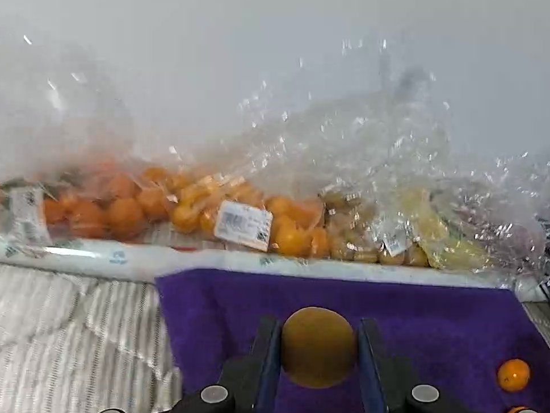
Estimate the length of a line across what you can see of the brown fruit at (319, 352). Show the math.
Real span ≈ 2.8 cm
Edge pixels: (319, 307), (319, 388)
Apparent span = 388 - 307 = 81 px
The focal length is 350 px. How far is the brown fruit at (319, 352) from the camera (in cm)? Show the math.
Depth = focal length * real span / apparent span = 350 * 2.8 / 81 = 12.1 cm
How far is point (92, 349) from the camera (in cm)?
21.4
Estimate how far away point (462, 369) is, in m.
0.285
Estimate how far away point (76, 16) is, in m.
0.244
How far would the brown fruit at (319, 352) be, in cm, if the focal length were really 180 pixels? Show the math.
Depth = focal length * real span / apparent span = 180 * 2.8 / 81 = 6.2 cm
